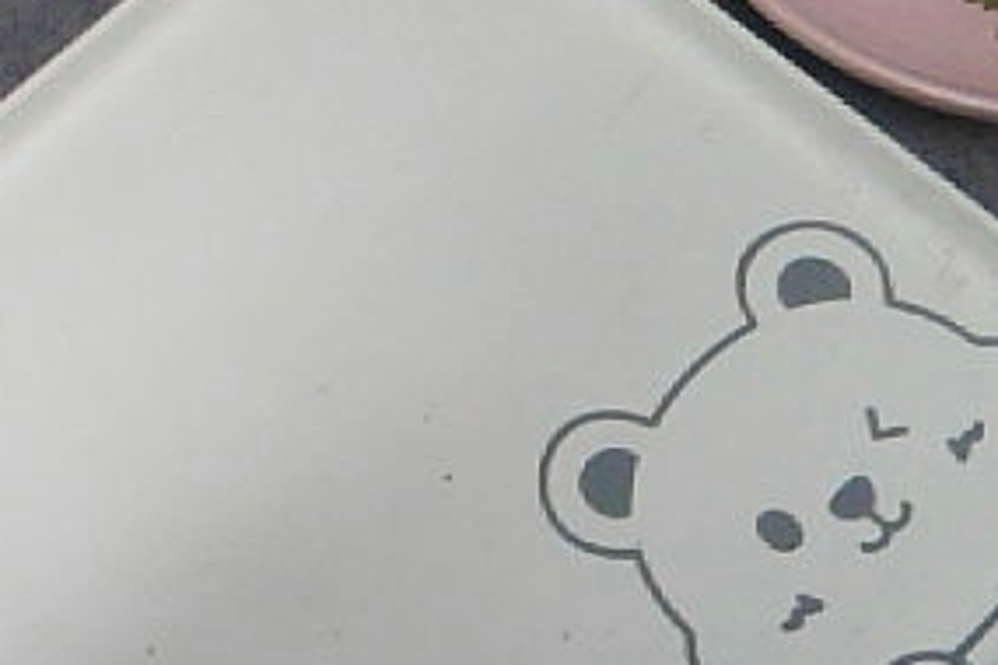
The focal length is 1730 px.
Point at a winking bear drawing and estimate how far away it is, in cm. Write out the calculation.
Position in the image: (828, 505)
Edge pixels: (684, 633), (981, 336)
Size in pixels = sqrt((981 - 684)^2 + (633 - 336)^2) = 420 px
Real size: about 10.0 cm
Depth = focal length * real size / size in pixels = 1730 * 10.0 / 420 = 41.2 cm
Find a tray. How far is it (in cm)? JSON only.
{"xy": [418, 425], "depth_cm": 40.2}
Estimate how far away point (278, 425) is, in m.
0.40
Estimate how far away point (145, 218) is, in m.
0.42
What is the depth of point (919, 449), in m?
0.39
